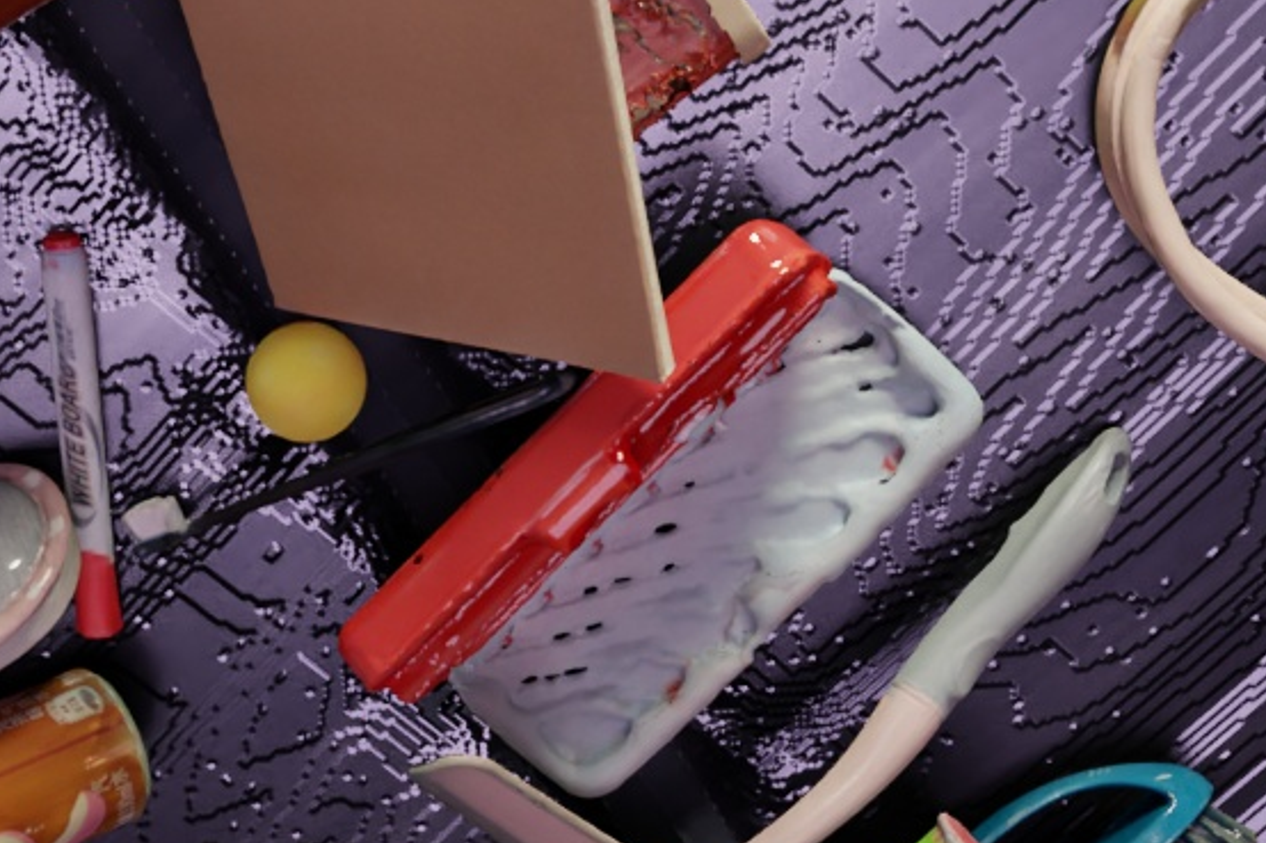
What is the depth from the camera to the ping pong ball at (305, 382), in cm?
69.7
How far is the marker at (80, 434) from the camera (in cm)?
71.8
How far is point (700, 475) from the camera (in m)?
0.641
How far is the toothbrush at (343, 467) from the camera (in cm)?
68.9
